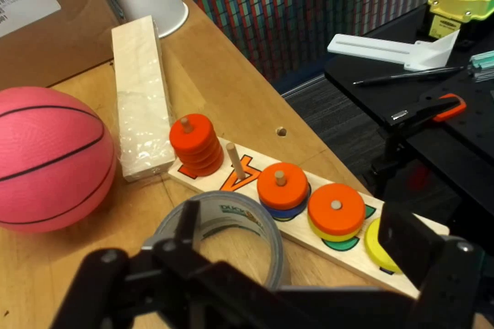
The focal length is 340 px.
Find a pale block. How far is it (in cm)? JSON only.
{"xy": [140, 104], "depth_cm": 34.6}
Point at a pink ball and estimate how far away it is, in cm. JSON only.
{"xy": [33, 159], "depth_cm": 22.3}
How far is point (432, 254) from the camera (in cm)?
12.3
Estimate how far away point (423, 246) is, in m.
0.127
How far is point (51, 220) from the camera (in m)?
0.246
